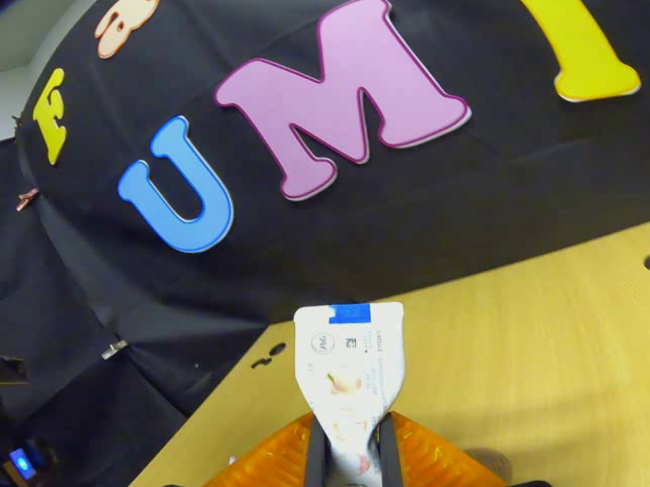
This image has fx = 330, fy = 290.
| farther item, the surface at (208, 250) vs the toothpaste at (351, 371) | The surface at (208, 250) |
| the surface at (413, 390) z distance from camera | 40.5 cm |
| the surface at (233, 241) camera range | 71.0 cm |
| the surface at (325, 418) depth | 11.2 cm |
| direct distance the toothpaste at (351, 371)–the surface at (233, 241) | 63.0 cm |
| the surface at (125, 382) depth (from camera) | 81.4 cm |
